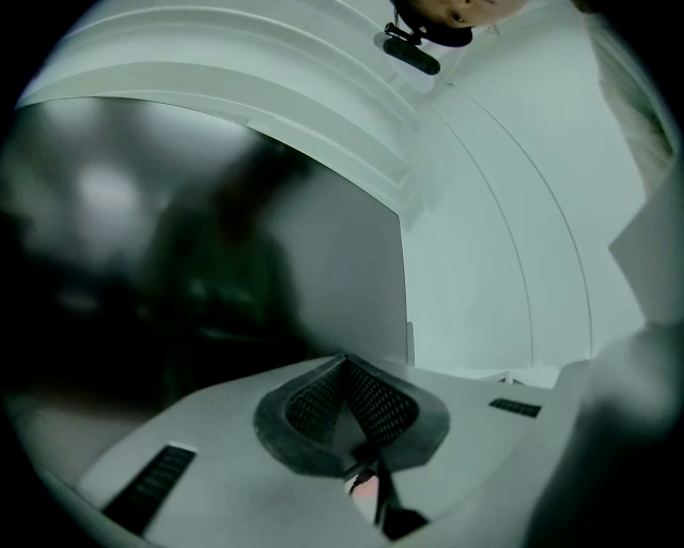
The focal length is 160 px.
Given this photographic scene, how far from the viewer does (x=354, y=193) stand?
0.624 ft

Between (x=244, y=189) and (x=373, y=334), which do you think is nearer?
(x=244, y=189)

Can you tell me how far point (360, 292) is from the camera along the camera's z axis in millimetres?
168

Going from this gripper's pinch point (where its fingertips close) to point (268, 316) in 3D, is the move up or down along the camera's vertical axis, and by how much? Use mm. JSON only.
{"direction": "up", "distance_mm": 25}

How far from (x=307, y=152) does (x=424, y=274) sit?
88.0cm

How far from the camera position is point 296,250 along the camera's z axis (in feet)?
0.415

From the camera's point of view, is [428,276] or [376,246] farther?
[428,276]

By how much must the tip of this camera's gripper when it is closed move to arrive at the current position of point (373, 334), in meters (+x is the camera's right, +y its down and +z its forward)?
(0.026, 0.013, 0.061)

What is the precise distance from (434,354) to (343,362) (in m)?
0.913

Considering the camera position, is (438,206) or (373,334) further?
(438,206)

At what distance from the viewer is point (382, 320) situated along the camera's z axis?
18.4cm

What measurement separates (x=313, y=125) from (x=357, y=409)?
1.055 metres

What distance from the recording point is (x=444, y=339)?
2.434ft

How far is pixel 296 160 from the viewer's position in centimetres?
13.9

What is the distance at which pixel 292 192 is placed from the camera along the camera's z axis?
0.429 feet

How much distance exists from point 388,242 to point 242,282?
0.625 ft

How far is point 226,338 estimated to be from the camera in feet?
0.270

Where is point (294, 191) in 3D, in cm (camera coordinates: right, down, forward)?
(-4.3, -7.5, 13.3)

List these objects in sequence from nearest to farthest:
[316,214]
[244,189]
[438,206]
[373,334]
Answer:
[244,189]
[316,214]
[373,334]
[438,206]

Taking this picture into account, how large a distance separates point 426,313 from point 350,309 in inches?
33.26

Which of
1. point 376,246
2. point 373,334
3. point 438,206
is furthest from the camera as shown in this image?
point 438,206

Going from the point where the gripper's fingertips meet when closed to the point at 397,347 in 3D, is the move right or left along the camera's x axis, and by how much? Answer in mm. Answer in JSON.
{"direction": "right", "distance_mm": 64}

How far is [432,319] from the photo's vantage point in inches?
31.73

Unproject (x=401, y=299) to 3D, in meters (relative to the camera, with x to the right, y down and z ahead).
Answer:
(0.084, 0.035, 0.222)

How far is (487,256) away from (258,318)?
0.964 metres

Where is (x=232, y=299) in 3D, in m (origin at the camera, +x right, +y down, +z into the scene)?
(-0.070, 0.016, 0.090)

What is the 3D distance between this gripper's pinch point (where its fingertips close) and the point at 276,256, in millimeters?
88
